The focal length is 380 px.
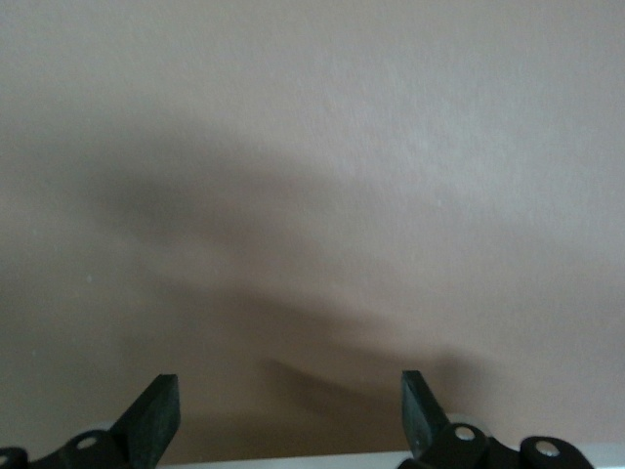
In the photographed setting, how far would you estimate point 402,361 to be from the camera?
20.4cm

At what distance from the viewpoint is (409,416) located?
13.4cm

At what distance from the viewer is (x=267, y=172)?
18.1 centimetres

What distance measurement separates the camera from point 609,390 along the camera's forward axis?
212 millimetres

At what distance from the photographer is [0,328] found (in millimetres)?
194

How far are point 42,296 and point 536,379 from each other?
26.8 centimetres

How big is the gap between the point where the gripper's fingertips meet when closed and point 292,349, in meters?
0.037

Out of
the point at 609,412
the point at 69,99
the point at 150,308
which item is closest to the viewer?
the point at 69,99

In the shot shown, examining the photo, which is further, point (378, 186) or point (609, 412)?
point (609, 412)

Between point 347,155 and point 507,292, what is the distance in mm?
110

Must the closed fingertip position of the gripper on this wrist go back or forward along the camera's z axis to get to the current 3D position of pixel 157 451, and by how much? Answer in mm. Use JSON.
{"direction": "back", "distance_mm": 34}

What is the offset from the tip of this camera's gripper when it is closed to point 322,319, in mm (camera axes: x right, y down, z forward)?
(14, -20, 34)

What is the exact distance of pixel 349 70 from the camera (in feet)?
0.562

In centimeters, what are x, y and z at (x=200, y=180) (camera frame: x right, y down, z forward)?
(-5.5, -2.8, 18.1)

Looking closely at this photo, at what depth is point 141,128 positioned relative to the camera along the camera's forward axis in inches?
6.88

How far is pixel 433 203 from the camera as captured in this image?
18.5 cm

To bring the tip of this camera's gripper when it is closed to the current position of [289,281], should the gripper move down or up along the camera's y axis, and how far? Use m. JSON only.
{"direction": "up", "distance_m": 0.040}

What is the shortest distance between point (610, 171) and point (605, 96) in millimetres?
36

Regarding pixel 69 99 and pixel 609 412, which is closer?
pixel 69 99

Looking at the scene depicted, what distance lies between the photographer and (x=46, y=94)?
17.0cm

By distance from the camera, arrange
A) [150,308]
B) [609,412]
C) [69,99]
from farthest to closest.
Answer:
[609,412], [150,308], [69,99]

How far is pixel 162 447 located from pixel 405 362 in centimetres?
12.5

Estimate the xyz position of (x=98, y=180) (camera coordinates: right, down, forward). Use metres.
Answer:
(-0.104, -0.028, 0.179)

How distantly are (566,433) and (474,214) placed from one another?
145 mm

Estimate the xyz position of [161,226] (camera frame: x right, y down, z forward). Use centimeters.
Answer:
(-7.5, -0.6, 18.5)

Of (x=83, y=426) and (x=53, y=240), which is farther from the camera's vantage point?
(x=83, y=426)

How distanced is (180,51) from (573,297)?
0.757 feet
